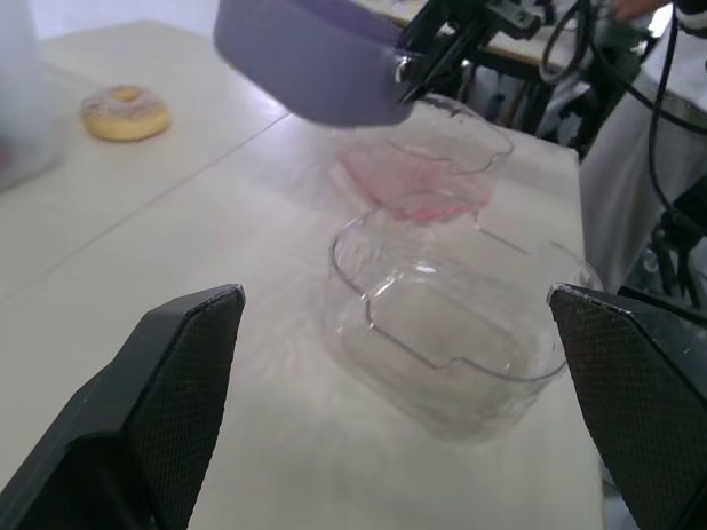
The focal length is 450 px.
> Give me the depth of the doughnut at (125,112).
45.6 centimeters
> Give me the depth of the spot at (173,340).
6.9 centimeters
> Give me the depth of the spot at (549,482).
25.7 centimeters
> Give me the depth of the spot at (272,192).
44.1 centimeters
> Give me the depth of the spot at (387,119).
34.9 centimeters
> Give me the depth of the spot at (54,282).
30.7 centimeters
